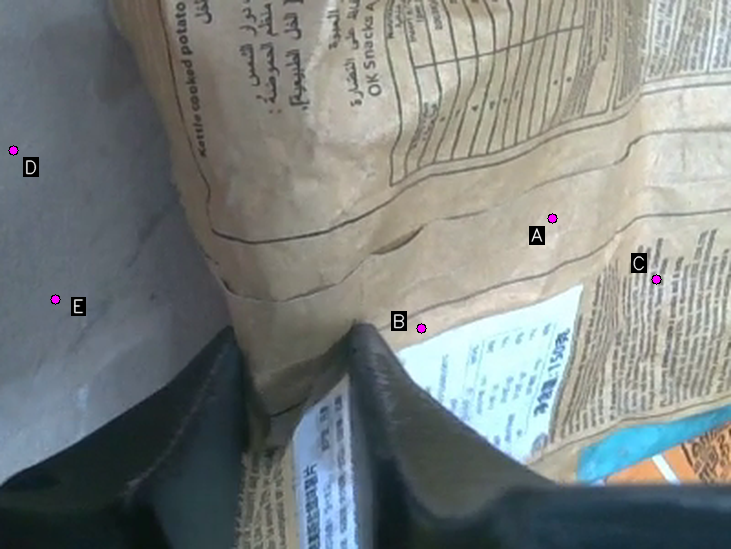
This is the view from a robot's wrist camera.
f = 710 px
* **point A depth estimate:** 16.6 cm
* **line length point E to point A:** 11.0 cm
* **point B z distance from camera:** 15.8 cm
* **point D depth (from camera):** 12.9 cm
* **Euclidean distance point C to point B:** 8.1 cm
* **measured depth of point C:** 19.9 cm
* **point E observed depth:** 14.4 cm
